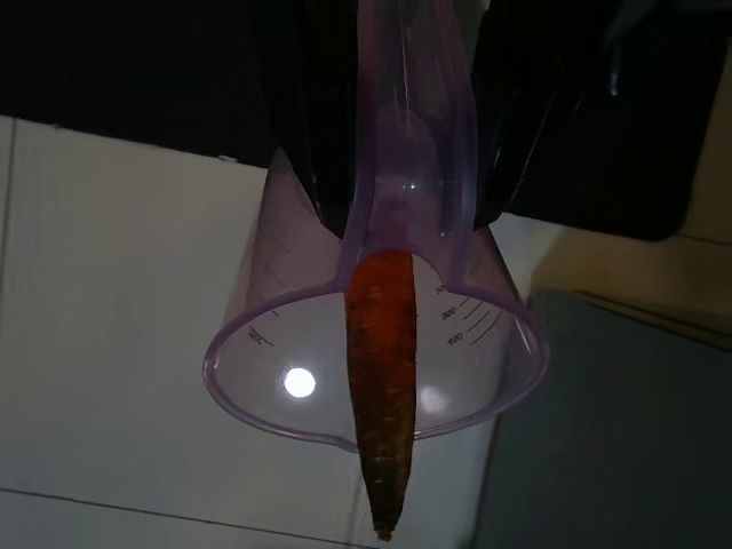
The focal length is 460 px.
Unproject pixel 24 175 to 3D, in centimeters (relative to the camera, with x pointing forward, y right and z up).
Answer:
(64.0, -48.1, 15.3)

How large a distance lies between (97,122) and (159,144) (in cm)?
9.1

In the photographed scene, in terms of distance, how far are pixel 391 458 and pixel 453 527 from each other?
768 millimetres

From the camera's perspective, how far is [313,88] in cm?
6.5

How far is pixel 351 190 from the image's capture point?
8.4cm

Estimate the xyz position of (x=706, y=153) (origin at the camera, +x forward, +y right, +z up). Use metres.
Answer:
(0.689, 0.520, 0.199)

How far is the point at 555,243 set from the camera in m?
0.70

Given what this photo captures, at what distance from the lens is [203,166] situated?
2.096ft

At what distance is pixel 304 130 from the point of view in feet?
0.23

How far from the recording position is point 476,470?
758 mm

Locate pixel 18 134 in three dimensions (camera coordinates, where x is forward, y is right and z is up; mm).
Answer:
(632, -483, 209)

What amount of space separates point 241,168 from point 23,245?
0.34 meters

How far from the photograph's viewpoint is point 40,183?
64.1cm

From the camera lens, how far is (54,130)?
0.63 meters

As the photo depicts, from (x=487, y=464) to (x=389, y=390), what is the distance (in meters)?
0.73

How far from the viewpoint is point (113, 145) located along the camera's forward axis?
0.63 metres
